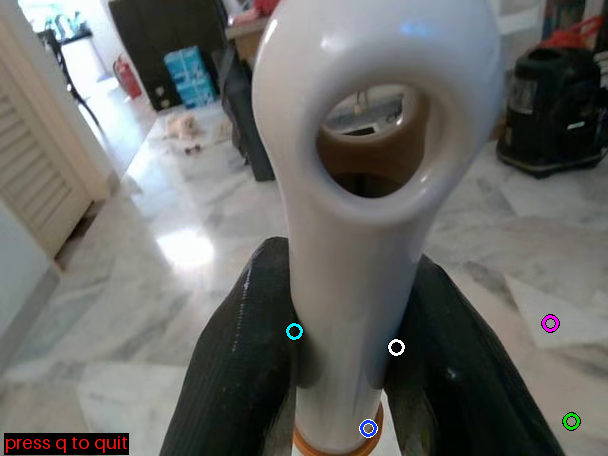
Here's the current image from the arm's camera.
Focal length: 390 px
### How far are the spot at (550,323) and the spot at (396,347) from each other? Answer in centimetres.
102.3 centimeters

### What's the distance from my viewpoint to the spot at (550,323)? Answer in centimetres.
91.0 centimeters

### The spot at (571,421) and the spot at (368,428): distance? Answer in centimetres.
91.9 centimeters

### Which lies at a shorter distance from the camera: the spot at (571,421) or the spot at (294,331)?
The spot at (294,331)

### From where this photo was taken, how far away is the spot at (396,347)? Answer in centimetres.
7.5 centimeters

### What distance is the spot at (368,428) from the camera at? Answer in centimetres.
9.7 centimeters

